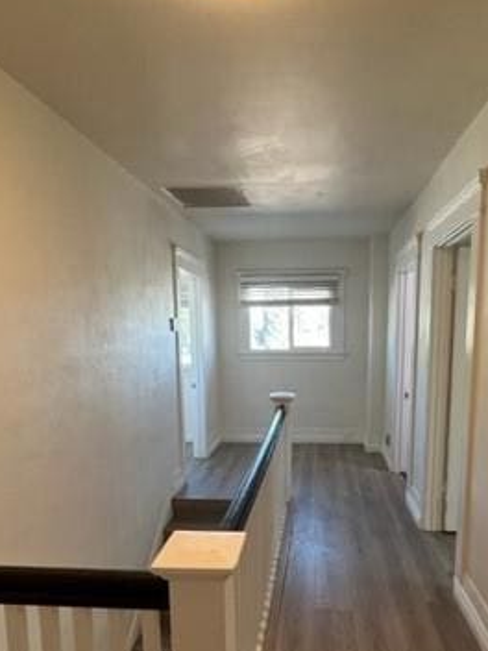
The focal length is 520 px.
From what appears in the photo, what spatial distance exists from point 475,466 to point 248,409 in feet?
14.1

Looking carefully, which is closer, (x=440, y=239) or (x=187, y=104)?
(x=187, y=104)

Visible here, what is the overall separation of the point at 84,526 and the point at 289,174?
2550 millimetres

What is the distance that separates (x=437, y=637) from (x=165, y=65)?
269 cm

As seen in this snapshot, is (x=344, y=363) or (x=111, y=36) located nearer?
(x=111, y=36)

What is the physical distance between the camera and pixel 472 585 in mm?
2265

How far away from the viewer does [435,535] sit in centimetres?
334

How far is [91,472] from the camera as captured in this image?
2793mm

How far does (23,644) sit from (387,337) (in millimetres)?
5057

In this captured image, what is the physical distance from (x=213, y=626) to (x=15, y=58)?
6.87 ft

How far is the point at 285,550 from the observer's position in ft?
10.3

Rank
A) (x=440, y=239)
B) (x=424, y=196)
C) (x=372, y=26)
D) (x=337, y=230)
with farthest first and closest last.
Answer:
(x=337, y=230) > (x=424, y=196) > (x=440, y=239) > (x=372, y=26)

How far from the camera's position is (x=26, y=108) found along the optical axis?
240 cm

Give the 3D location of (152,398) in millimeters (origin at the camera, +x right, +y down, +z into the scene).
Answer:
(-683, 577, 3954)

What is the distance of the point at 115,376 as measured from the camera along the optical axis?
3.22 metres

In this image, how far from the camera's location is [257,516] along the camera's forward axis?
6.66 feet

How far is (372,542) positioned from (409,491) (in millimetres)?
939

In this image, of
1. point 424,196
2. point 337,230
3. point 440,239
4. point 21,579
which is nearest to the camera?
point 21,579

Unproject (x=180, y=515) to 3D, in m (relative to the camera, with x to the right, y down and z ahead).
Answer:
(-0.54, 1.64, 4.30)

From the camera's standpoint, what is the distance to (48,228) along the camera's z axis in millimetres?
2525

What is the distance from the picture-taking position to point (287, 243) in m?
6.35

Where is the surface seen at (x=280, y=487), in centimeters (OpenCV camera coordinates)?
(23, 104, 317)
